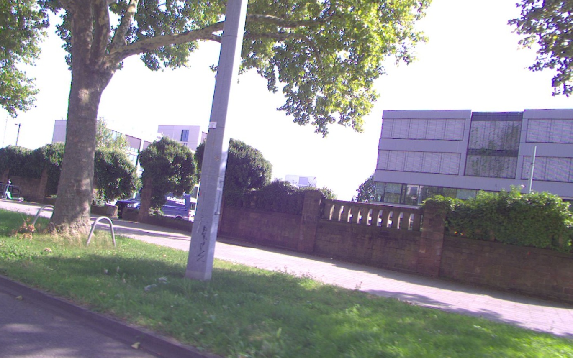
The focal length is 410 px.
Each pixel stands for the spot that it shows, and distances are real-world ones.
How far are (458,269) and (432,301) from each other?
5076 mm

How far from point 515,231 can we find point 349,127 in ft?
23.0

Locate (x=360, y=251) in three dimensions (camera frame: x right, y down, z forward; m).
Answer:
(2.75, 2.63, 15.42)

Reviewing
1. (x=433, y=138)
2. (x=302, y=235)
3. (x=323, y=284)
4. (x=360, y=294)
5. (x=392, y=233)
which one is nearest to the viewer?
(x=360, y=294)

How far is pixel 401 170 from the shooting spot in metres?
49.7

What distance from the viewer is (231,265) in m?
9.99

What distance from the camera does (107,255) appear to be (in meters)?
8.48

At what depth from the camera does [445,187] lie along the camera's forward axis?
1855 inches

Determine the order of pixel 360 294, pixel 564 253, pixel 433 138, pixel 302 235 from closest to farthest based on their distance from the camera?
1. pixel 360 294
2. pixel 564 253
3. pixel 302 235
4. pixel 433 138

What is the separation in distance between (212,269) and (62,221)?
4.11 metres

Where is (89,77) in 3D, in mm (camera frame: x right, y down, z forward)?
(-4886, -2413, 10262)

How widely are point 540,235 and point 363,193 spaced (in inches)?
2169

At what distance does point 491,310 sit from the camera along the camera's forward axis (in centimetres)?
938

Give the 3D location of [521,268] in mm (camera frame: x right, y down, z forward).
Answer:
(7304, 2708, 12973)

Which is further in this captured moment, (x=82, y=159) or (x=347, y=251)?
(x=347, y=251)

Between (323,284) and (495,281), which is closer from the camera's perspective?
(323,284)

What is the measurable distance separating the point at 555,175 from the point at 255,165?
3703 cm

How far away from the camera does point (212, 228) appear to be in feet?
25.1

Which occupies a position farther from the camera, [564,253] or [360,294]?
[564,253]

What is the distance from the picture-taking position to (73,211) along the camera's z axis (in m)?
9.63

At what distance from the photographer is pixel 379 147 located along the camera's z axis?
168 feet

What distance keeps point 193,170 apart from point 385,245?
11118 mm

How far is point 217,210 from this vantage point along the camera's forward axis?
7795 millimetres
